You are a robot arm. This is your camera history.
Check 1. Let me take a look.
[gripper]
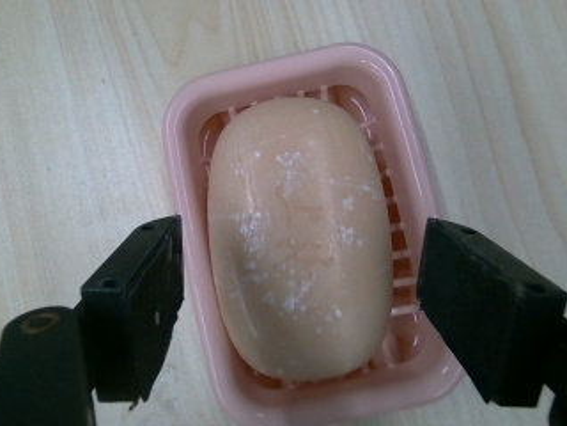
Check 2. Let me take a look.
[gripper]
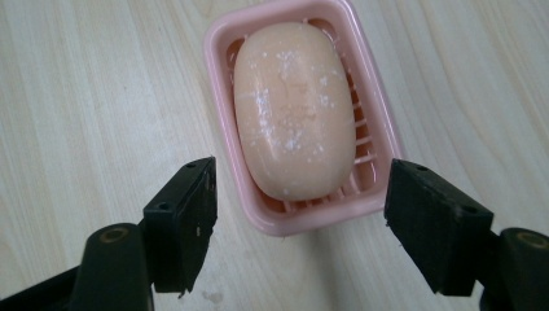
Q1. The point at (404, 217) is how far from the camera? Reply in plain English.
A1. About 8.0 centimetres.

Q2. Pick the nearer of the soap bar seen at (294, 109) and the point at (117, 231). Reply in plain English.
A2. The point at (117, 231) is nearer.

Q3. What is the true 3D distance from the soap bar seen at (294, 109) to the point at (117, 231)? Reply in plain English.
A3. Just about 9.0 centimetres.

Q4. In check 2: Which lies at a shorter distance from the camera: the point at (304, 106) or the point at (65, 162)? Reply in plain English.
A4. I'd say the point at (304, 106).

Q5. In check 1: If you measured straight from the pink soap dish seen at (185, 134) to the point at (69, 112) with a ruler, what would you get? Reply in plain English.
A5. ~7.2 centimetres

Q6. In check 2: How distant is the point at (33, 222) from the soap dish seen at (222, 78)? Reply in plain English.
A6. 15.2 centimetres

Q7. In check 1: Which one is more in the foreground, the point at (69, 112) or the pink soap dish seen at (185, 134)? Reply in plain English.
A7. The nearer one is the pink soap dish seen at (185, 134).

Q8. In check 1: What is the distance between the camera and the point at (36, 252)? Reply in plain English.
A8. I'd estimate 16.0 centimetres.

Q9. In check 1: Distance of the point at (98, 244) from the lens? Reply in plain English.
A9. Maybe 16.0 centimetres.

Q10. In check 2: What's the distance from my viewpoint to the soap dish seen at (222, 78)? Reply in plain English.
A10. Around 14.8 centimetres.

